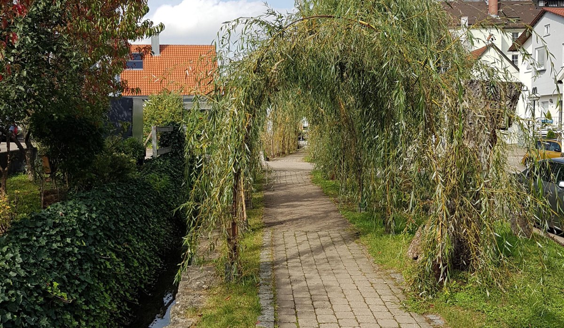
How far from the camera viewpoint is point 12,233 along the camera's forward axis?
4891 millimetres

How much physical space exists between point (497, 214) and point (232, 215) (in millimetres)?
3200

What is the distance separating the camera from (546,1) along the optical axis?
47.8 metres

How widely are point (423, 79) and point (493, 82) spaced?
95 cm

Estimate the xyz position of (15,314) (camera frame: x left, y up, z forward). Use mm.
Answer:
(2152, -1219, 4176)

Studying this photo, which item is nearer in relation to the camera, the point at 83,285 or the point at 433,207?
the point at 83,285

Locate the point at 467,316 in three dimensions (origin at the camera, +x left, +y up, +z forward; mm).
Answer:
(-2005, -1643, 5574)

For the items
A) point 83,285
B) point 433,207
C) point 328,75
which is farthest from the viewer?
point 328,75

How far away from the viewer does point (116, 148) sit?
1005 centimetres

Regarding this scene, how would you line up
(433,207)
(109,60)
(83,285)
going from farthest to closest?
(109,60) → (433,207) → (83,285)

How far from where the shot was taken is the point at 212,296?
6.42 m

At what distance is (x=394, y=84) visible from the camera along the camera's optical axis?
7199 mm

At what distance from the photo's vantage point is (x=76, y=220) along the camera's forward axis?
227 inches

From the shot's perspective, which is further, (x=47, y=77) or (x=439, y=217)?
(x=47, y=77)

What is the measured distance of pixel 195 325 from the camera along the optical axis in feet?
18.2

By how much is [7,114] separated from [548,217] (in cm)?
647

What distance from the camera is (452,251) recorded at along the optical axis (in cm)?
602

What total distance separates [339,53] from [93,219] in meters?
3.92

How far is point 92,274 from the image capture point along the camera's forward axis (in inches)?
222

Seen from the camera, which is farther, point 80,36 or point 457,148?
point 80,36

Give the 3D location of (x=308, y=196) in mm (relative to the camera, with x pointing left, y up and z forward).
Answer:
(-754, -935, 14680)

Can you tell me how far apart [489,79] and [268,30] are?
2839 mm

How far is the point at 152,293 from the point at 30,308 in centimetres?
351
